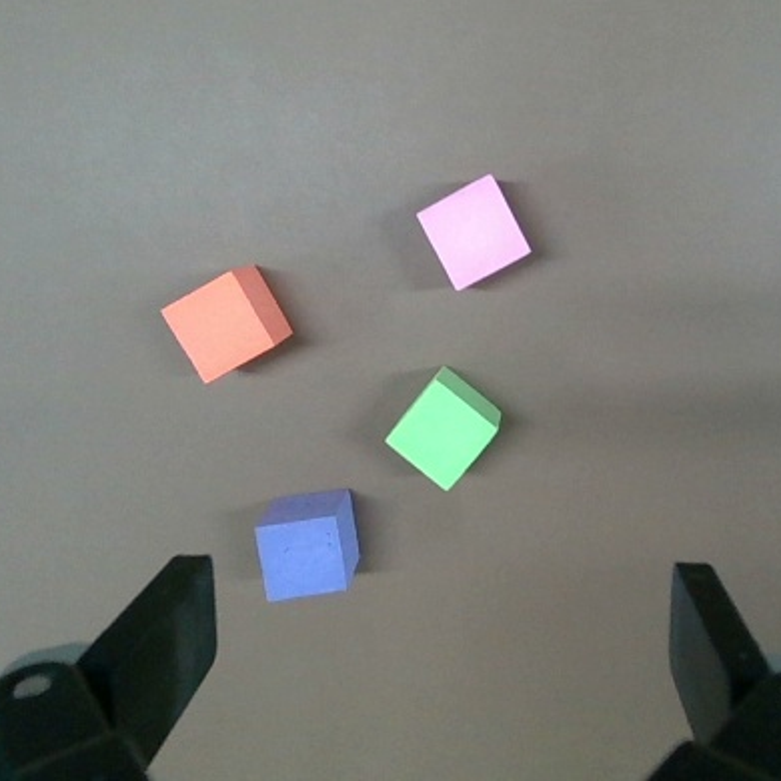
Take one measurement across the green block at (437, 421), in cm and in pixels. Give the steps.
Real size ~ 5.9 cm
Edges: (415, 403), (477, 454)
Size in pixels = sqrt((477 - 415)**2 + (454 - 403)**2) = 80 px
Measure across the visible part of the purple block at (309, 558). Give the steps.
Real size ~ 7.5 cm
Edges: (300, 496), (314, 593)
Size in pixels = sqrt((314 - 300)**2 + (593 - 496)**2) = 98 px
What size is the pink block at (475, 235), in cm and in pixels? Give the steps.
Real size ~ 6.3 cm
Edges: (453, 192), (495, 272)
Size in pixels = sqrt((495 - 453)**2 + (272 - 192)**2) = 90 px
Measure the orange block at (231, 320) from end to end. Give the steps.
Real size ~ 7.3 cm
Edges: (184, 347), (272, 297)
Size in pixels = sqrt((272 - 184)**2 + (347 - 297)**2) = 101 px
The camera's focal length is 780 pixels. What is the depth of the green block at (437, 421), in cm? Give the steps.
Depth = focal length * real size / size in pixels = 780 * 5.9 / 80 = 57.5 cm
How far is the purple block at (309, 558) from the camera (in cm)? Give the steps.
Depth = focal length * real size / size in pixels = 780 * 7.5 / 98 = 59.7 cm
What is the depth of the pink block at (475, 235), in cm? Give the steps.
Depth = focal length * real size / size in pixels = 780 * 6.3 / 90 = 54.6 cm
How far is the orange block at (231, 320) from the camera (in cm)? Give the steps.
Depth = focal length * real size / size in pixels = 780 * 7.3 / 101 = 56.4 cm
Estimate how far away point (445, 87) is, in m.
0.596
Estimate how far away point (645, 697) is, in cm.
65.8
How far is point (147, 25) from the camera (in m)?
0.589
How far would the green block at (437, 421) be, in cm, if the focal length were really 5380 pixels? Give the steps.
Depth = focal length * real size / size in pixels = 5380 * 5.9 / 80 = 396.8 cm
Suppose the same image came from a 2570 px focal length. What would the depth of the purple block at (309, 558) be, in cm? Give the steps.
Depth = focal length * real size / size in pixels = 2570 * 7.5 / 98 = 196.7 cm
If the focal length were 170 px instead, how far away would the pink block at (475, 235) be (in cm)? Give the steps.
Depth = focal length * real size / size in pixels = 170 * 6.3 / 90 = 11.9 cm
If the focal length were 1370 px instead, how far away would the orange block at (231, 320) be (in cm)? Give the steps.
Depth = focal length * real size / size in pixels = 1370 * 7.3 / 101 = 99.0 cm
